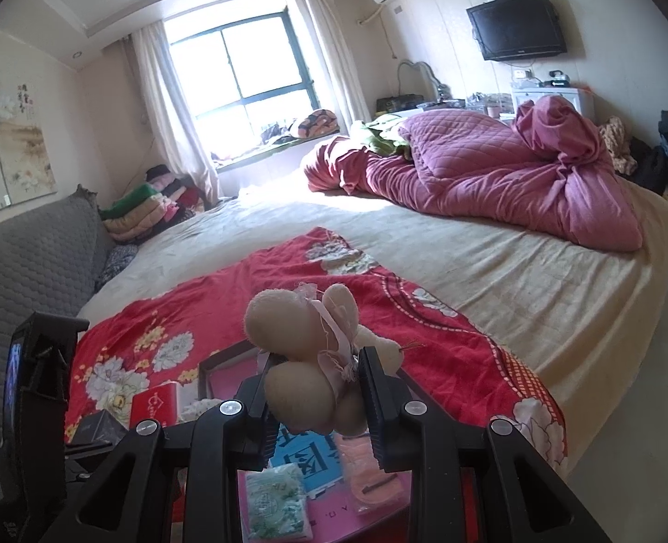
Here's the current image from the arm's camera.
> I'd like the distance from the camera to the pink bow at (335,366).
10.0 centimeters
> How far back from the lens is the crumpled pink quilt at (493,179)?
56.1 centimeters
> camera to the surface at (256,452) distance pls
6.5 centimeters
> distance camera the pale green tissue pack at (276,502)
17.9 centimeters
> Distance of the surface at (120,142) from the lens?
207.8 centimeters
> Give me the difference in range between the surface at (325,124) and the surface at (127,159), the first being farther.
70.1 centimeters
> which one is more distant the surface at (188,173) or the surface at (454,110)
The surface at (188,173)
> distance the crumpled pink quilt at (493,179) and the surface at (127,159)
305.2 centimeters
